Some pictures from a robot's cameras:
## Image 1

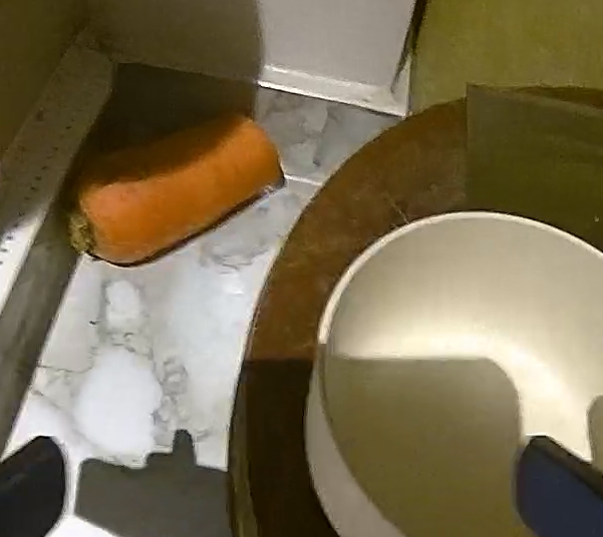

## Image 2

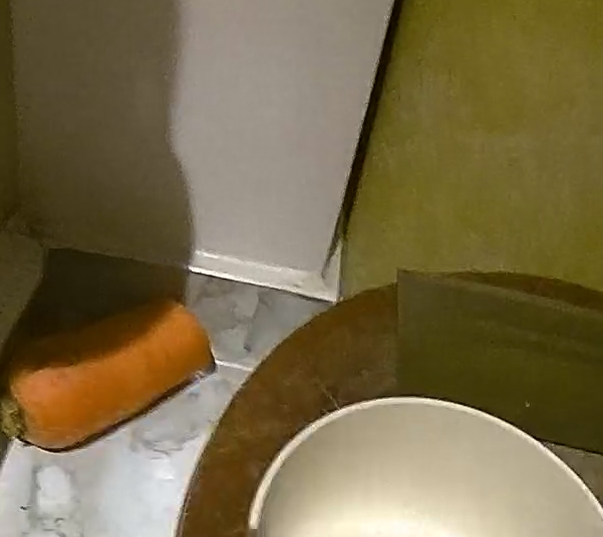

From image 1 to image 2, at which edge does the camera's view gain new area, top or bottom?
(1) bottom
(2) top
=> 2
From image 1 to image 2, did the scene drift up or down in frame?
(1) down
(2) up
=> 1
